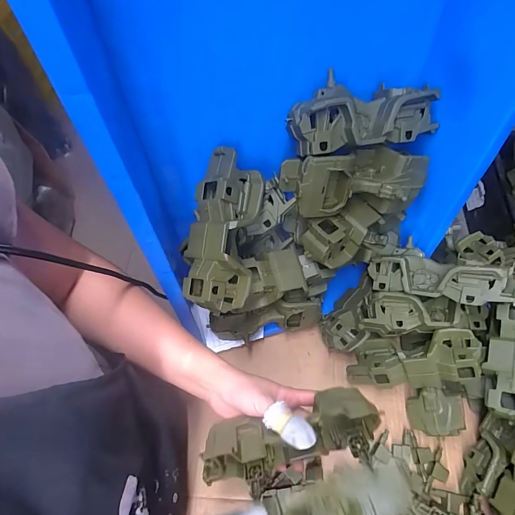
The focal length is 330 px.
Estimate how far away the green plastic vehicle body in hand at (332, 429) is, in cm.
33.6
